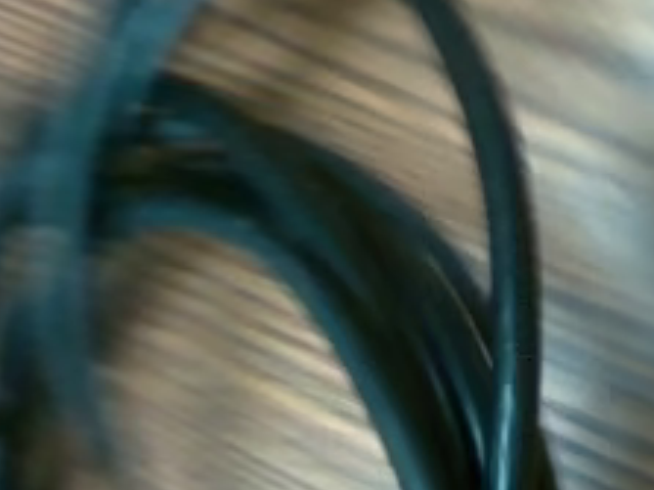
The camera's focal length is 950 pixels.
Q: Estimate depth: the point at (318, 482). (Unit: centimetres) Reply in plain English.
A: About 16.1 cm from the camera.
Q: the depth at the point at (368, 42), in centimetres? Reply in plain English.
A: About 15.1 cm.
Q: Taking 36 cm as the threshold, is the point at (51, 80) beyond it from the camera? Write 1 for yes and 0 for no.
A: 0
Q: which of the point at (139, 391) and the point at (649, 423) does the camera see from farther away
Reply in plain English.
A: That would be the point at (139, 391).
